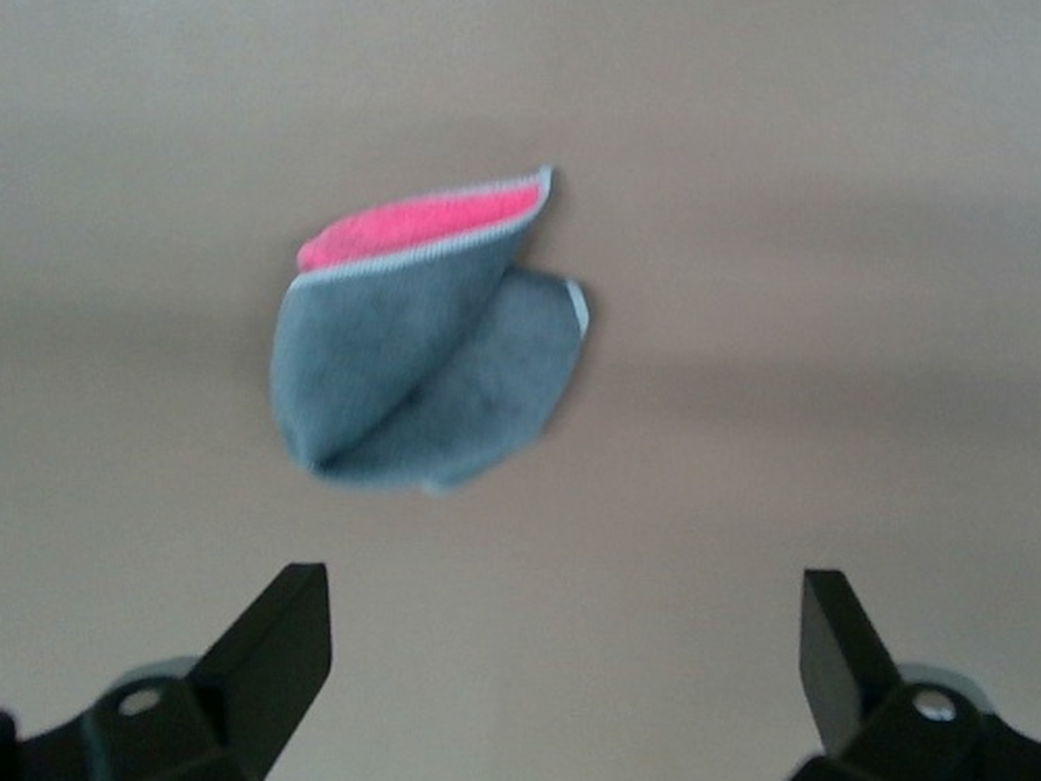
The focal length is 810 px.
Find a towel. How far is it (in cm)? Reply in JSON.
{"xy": [424, 356], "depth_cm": 38.1}
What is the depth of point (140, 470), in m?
0.432
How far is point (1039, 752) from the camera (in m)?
0.101
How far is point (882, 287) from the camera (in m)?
0.407
